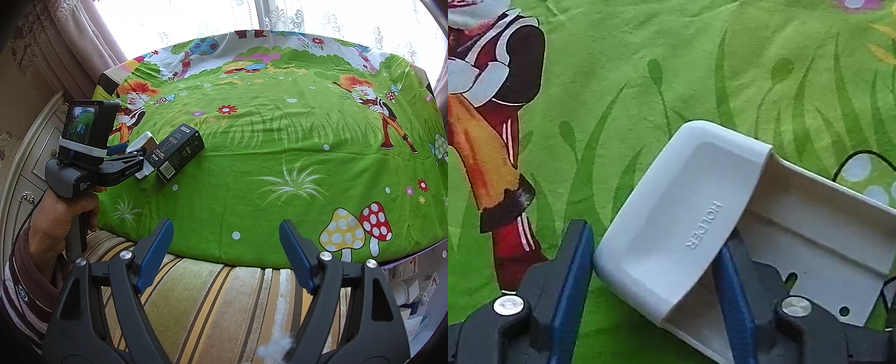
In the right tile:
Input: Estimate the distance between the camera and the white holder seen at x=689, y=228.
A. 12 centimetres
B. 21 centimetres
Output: A
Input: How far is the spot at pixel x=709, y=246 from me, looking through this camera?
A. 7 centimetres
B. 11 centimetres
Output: B
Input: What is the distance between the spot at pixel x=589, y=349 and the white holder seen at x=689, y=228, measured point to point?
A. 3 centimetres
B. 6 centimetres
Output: B
